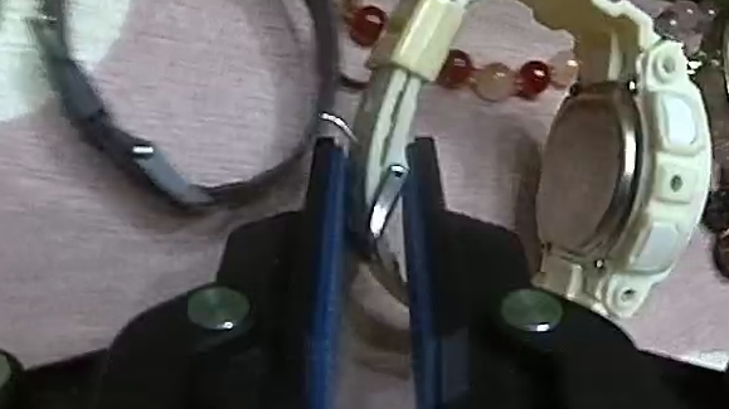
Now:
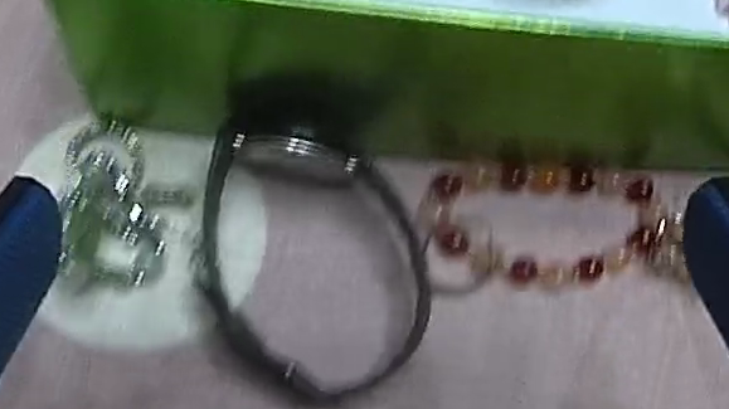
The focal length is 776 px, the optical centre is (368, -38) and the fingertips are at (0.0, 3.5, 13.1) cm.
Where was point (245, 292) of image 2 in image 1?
[98, 58]
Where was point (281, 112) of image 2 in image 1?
out of view
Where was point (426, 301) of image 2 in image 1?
[329, 92]
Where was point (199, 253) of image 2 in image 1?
[46, 5]
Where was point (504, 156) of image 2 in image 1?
out of view
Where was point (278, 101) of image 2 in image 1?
out of view
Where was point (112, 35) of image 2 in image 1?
out of view
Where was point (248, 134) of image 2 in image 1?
out of view
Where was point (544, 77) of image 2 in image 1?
out of view
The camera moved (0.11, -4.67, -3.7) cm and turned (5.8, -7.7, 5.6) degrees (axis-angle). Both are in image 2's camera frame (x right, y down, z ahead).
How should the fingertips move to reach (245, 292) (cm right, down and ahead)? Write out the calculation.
In image 1: (98, 58)
Lens distortion: too large to triangulate
Depth by eye ≈ 18.4 cm
Right of the camera ≈ -3.1 cm
Down from the camera ≈ 8.4 cm
Offset = (right, down, depth) - fingertips = (-3.1, 8.4, 18.4) - (0.0, 3.5, 13.1) = (-3.1, 4.9, 5.3) cm
Would closing now pinch that exact spot? no
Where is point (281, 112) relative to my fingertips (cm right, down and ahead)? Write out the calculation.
In image 1: out of view, so can't triangulate
Depth by eye ≈ 19.2 cm
Right of the camera = (x - centre x) · depth / focal length = (281 - 368) · 19.2 / 776 = -2.2 cm
Down from the camera = (y - centre y) · depth / focal length = (112 - (-38)) · 19.2 / 776 = 3.7 cm
Offset = (right, down, depth) - fingertips = (-2.2, 3.7, 19.2) - (0.0, 3.5, 13.1) = (-2.2, 0.2, 6.1) cm
Would closing now pinch that exact spot? no
